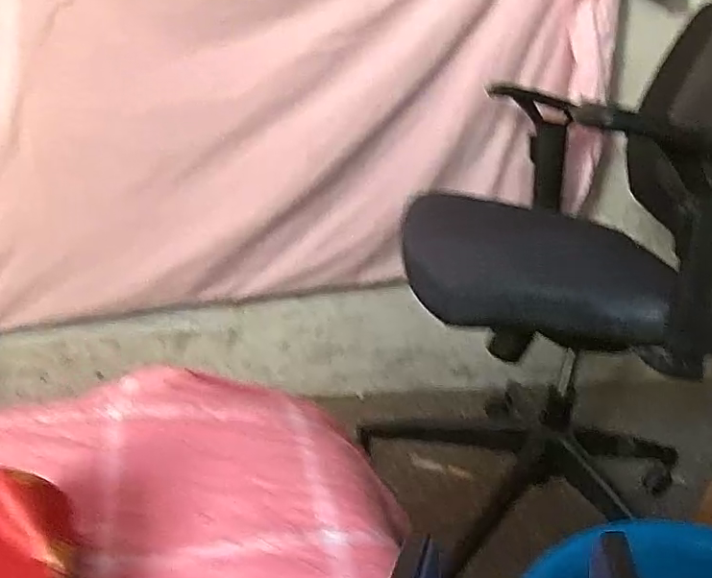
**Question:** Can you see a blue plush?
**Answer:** No

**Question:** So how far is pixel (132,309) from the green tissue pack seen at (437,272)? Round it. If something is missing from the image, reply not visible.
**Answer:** not visible

